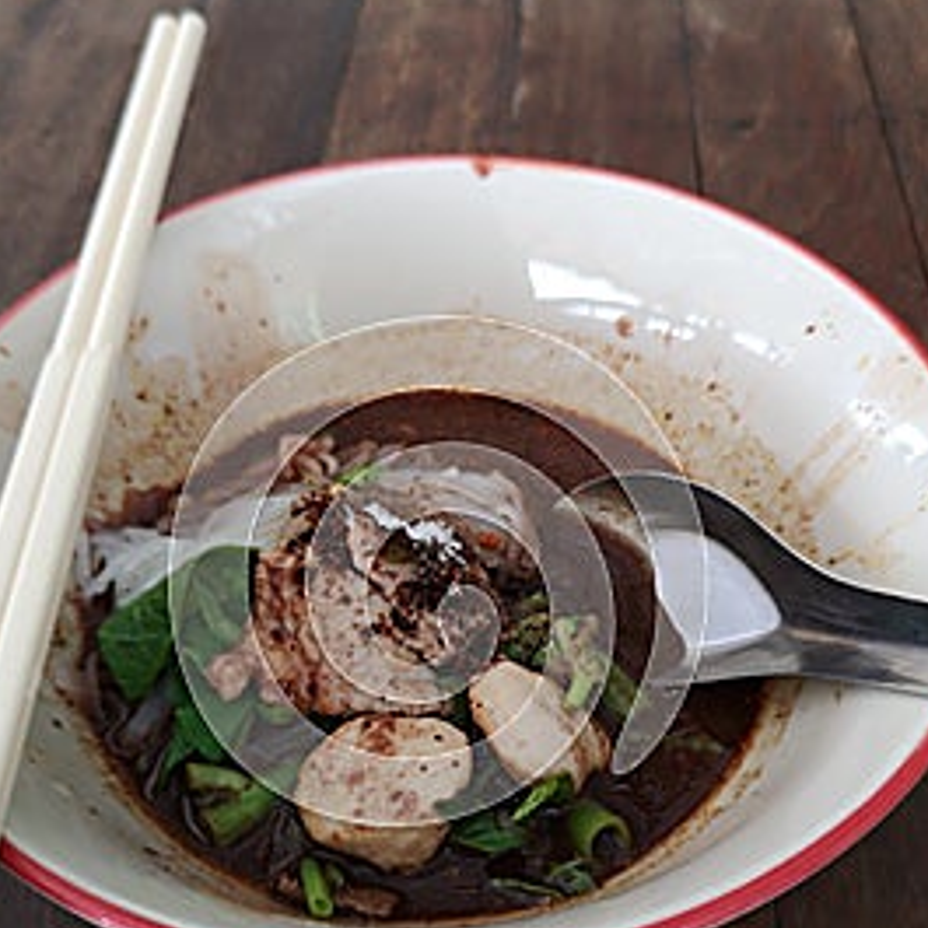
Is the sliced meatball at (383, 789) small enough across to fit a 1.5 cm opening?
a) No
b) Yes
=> a
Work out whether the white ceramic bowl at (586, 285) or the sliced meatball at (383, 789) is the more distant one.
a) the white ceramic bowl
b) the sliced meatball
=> a
